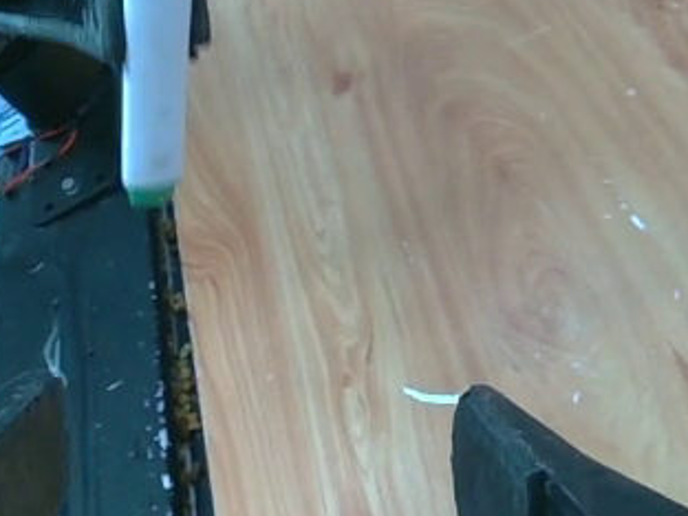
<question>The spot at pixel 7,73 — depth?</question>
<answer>approx. 22.7 inches</answer>
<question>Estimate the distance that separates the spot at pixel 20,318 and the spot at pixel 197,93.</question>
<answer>approx. 6.8 inches</answer>
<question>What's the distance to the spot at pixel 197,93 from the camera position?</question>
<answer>approx. 23.0 inches</answer>
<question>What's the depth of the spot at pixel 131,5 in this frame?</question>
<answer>approx. 6.9 inches</answer>
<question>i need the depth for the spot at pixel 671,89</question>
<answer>approx. 16.4 inches</answer>
